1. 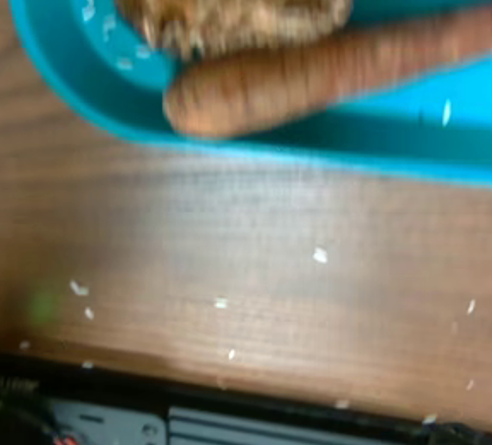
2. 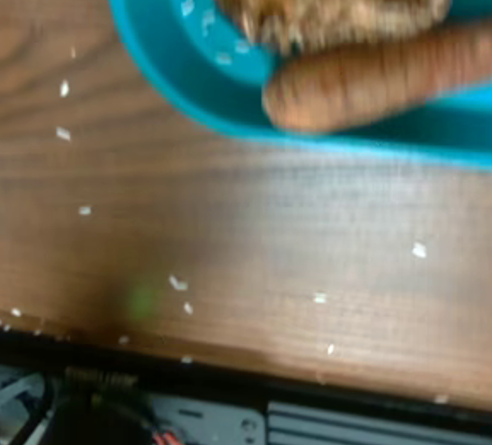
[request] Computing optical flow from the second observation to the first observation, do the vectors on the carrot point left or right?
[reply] Left
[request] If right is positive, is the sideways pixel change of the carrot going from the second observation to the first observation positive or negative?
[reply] Negative
